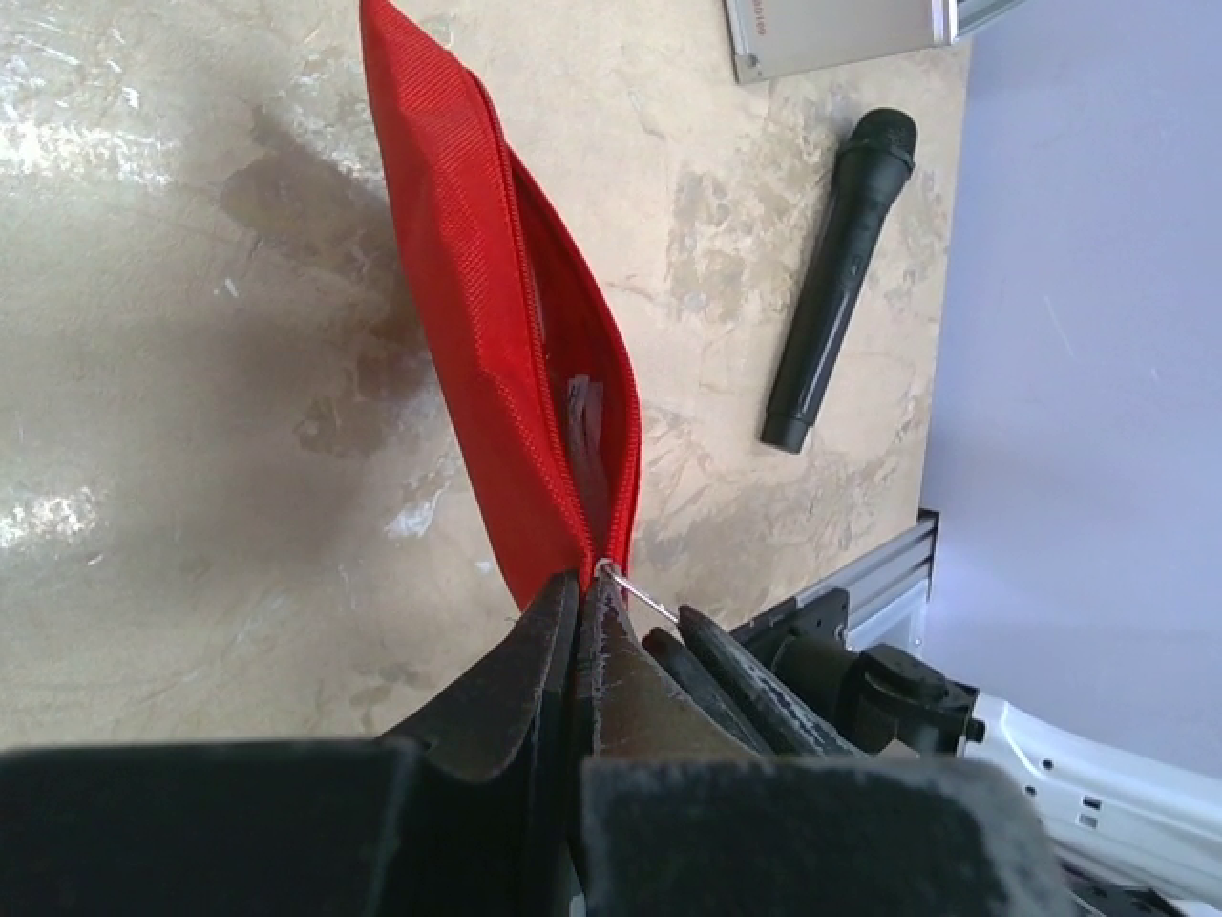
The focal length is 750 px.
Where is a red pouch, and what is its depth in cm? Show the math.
Pixel: (516, 316)
Edges: (419, 311), (581, 260)
Size in pixels = √((581 - 419)² + (311 - 260)²) = 170 px
True size ≈ 4.1 cm
Depth = focal length × true size / size in pixels = 750 × 4.1 / 170 = 18.1 cm
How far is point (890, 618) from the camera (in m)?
0.719
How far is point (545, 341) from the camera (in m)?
0.173
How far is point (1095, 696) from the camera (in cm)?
68.3
